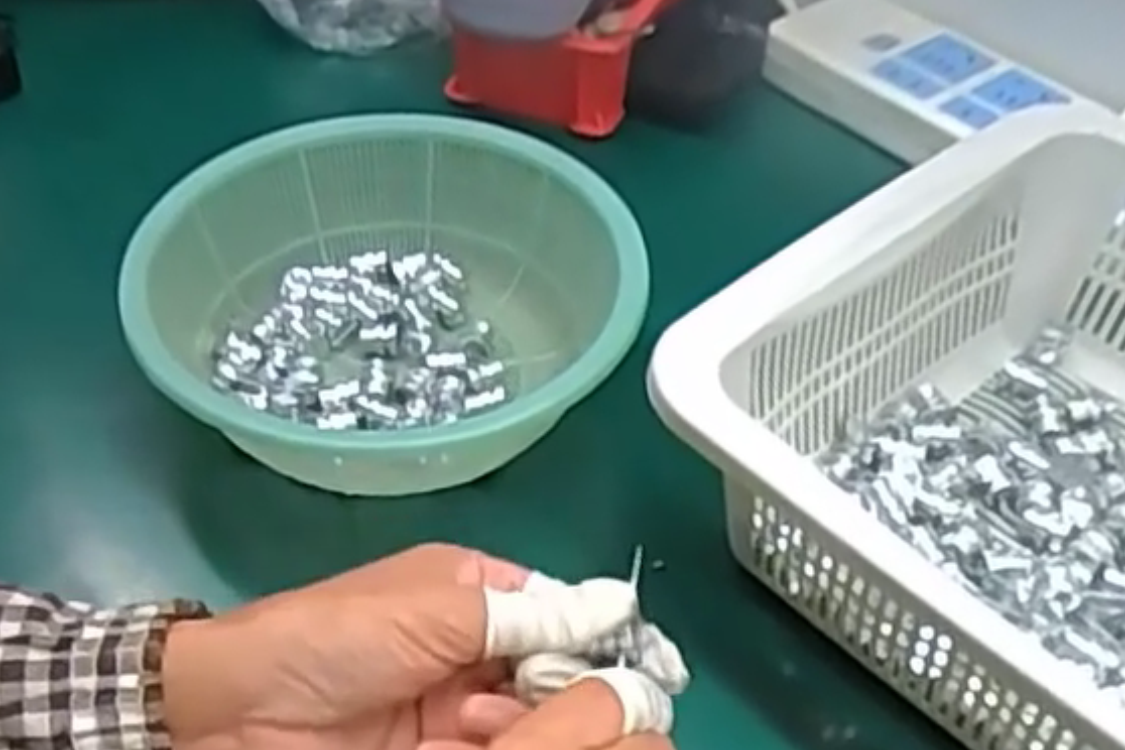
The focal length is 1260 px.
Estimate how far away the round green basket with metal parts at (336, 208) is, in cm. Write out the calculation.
Edge pixels: (116, 301), (649, 301)
Actual span ≈ 20.4 cm
Apparent span = 649 - 116 = 533 px
Depth = focal length * actual span / apparent span = 1260 * 20.4 / 533 = 48.2 cm
